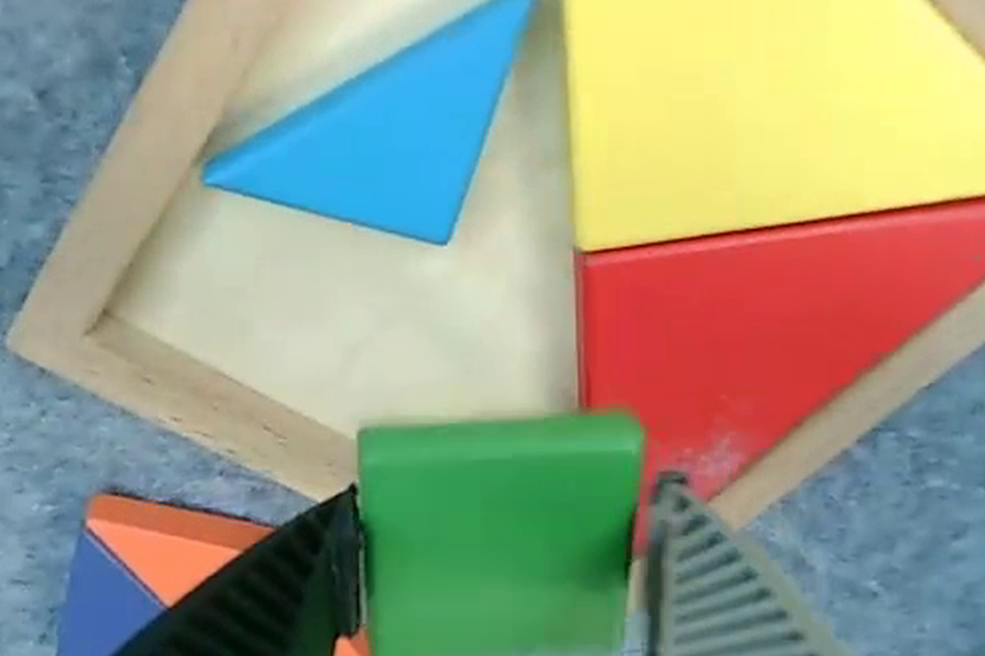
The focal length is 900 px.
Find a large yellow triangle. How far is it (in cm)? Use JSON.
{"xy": [765, 77], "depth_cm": 11.2}
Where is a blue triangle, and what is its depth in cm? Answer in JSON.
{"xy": [382, 151], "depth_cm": 11.7}
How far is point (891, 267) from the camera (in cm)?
12.7
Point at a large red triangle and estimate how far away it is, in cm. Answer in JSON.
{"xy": [725, 338], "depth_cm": 13.4}
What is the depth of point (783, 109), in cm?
11.4
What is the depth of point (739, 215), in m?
0.123
